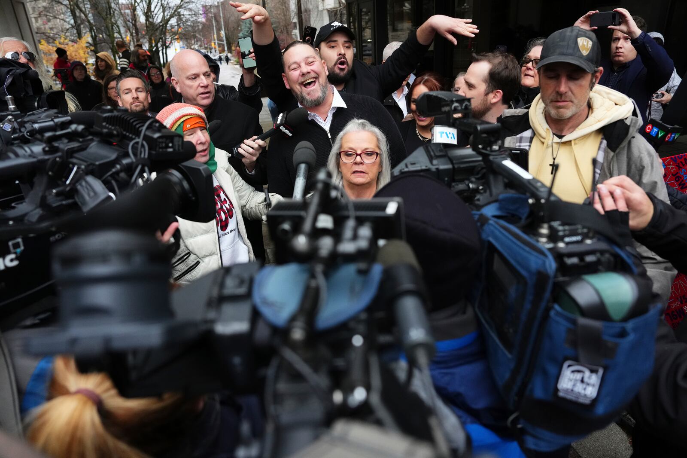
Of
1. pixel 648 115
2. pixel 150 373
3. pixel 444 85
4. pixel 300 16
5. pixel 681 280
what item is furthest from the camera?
pixel 300 16

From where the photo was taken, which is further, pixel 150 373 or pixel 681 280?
pixel 681 280

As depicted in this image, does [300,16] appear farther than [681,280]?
Yes

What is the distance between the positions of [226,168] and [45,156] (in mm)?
1341

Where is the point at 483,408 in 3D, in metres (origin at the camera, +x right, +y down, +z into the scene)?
(0.39, 0.50, 1.18)

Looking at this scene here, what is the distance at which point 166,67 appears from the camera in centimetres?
690

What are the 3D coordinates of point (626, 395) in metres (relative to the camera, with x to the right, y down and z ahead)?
(0.61, 0.36, 0.91)

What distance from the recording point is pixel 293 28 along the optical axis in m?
19.5

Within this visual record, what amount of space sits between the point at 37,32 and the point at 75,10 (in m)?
3.25

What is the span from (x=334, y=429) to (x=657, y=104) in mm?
5438

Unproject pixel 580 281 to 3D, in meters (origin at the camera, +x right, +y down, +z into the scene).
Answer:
(0.50, 0.11, 0.89)

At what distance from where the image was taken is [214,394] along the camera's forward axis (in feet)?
3.34

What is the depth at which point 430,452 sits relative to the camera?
536 mm

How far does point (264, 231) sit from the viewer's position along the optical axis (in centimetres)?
333

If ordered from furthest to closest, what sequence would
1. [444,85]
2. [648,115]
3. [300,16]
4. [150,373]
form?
1. [300,16]
2. [648,115]
3. [444,85]
4. [150,373]

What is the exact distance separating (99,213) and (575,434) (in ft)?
3.81

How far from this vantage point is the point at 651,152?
6.35 ft

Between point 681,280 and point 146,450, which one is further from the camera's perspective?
point 681,280

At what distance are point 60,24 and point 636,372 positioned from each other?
28.5 m

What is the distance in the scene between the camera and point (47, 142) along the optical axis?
1.49m

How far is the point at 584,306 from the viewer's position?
0.85 metres

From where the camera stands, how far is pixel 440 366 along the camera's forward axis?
46.5 inches

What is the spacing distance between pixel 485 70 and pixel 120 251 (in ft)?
10.1
